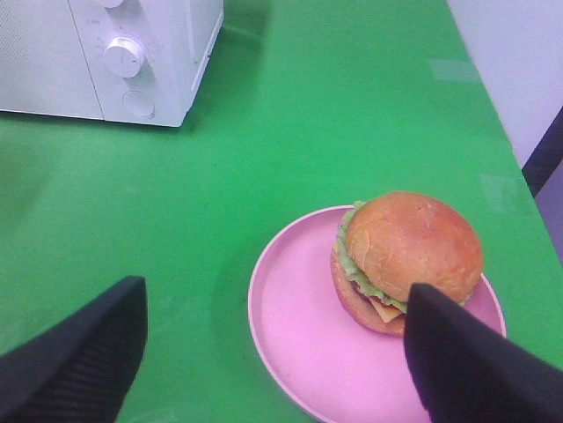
Tell me the distance from the viewpoint to the green bench located at 352,115.
approximately 569 millimetres
I need the actual distance from the green bench located at 352,115 to the round pink plate located at 299,340, not the on-screen one.
approximately 312 millimetres
Say the depth of the burger located at 405,258.
approximately 311 millimetres
